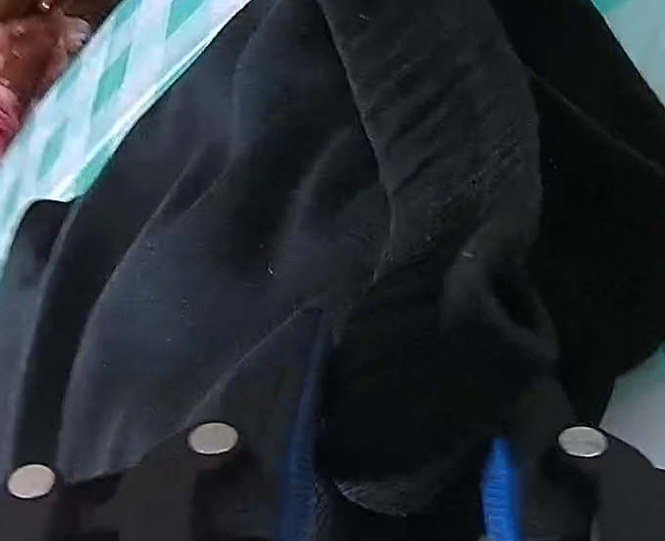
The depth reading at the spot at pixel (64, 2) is 108 centimetres.
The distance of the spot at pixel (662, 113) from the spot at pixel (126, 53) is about 45 centimetres.
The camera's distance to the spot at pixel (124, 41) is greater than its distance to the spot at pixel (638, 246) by 36 centimetres.
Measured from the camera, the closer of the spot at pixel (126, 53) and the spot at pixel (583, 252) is the spot at pixel (583, 252).
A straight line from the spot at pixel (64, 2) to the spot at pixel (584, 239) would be 126 centimetres long.
